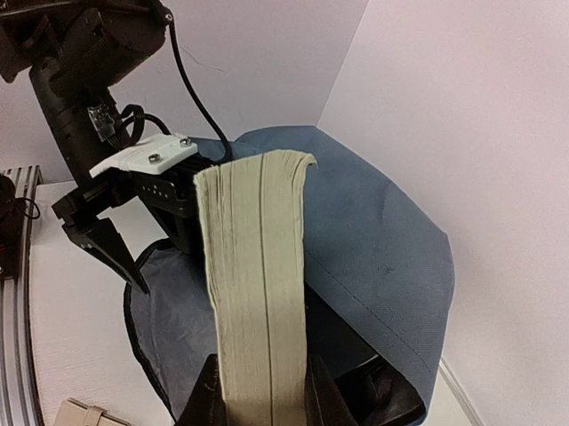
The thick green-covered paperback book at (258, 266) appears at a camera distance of 0.08 metres.
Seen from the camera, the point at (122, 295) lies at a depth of 0.47 metres.
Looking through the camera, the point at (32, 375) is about 0.32 metres away.
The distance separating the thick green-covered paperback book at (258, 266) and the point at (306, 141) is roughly 0.18 metres.
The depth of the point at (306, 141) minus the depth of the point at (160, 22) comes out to 0.08 metres.
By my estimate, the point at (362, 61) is 0.68 metres from the camera.
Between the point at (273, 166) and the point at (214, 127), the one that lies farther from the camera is the point at (214, 127).
